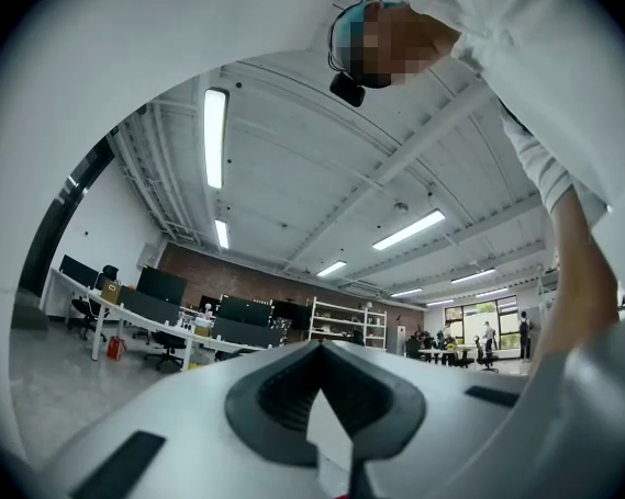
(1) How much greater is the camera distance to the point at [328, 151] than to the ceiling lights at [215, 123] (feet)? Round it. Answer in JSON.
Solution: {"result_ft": 2}
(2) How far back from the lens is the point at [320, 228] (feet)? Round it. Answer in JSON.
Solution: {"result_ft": 10}
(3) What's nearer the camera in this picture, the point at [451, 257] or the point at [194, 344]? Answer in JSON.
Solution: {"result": "point at [194, 344]"}
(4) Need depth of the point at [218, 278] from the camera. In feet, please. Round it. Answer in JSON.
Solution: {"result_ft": 14}
